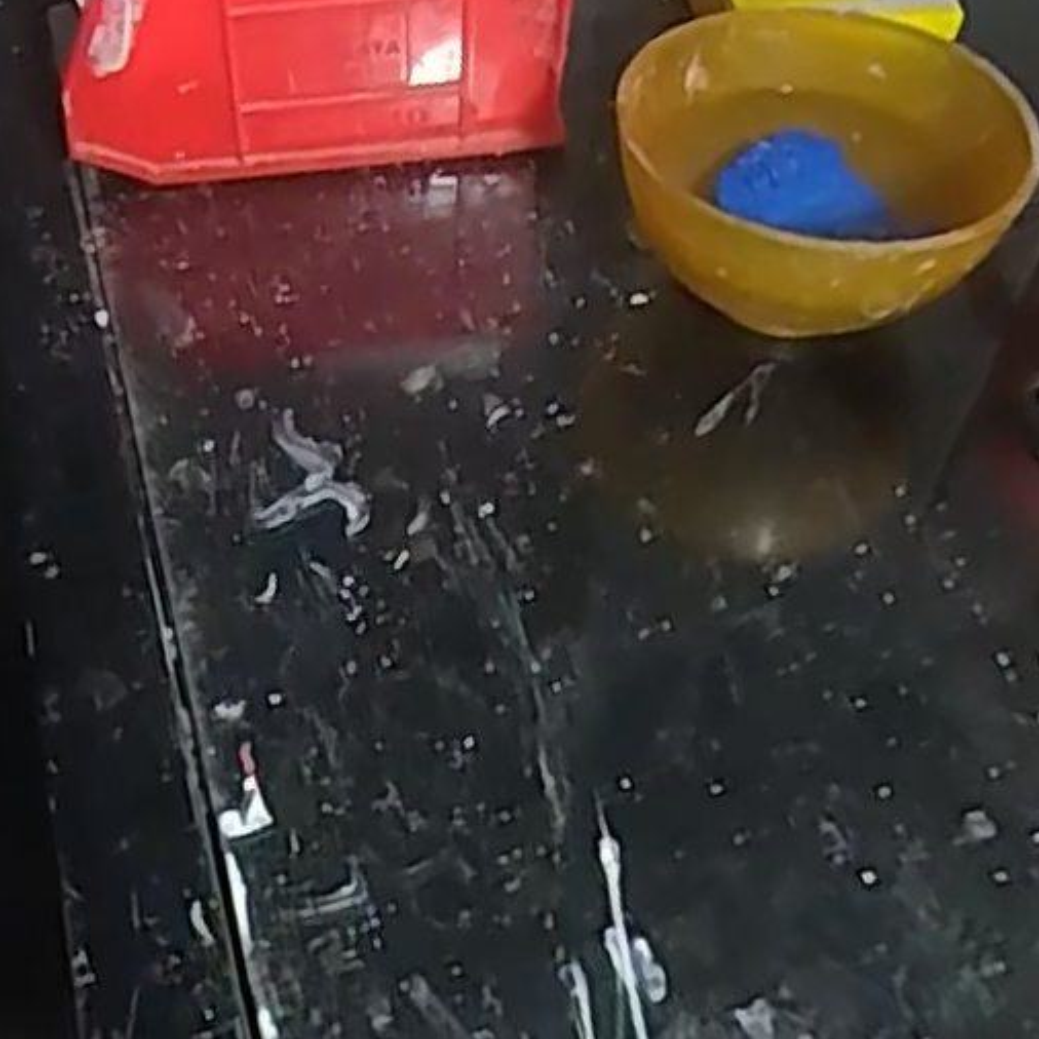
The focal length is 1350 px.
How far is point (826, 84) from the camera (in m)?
0.367
